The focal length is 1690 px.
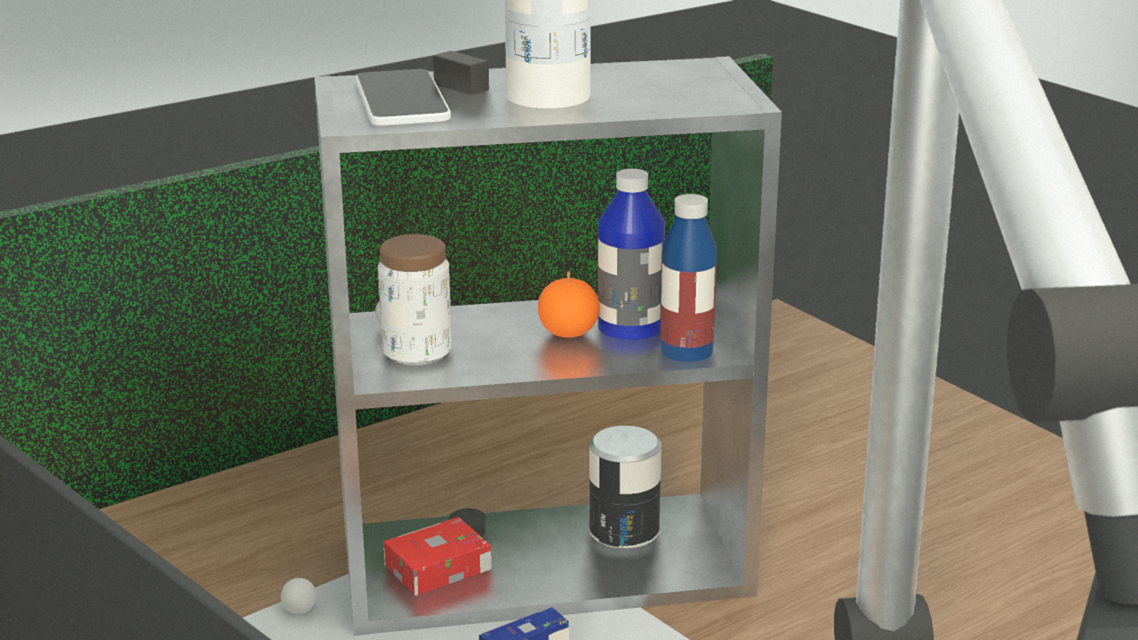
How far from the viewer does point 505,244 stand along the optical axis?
2.120 m

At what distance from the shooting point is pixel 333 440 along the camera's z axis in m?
2.000

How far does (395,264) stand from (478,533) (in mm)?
361

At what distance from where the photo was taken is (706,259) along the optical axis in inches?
61.15

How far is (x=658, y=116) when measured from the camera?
147.9cm

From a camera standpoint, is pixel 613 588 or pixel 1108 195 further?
pixel 1108 195

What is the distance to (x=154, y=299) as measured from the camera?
73.24 inches

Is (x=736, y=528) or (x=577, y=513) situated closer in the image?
(x=736, y=528)

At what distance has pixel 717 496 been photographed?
5.807ft

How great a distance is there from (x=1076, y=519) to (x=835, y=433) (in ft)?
1.005

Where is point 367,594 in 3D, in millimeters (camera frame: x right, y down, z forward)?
(-200, 272, 1675)

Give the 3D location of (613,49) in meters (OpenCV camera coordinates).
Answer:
(0.180, -1.085, 6.763)

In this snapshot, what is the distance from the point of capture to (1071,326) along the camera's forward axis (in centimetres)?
73.0

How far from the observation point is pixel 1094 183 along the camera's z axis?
5.303m

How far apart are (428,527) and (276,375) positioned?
0.356 m

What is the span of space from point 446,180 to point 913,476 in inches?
35.50
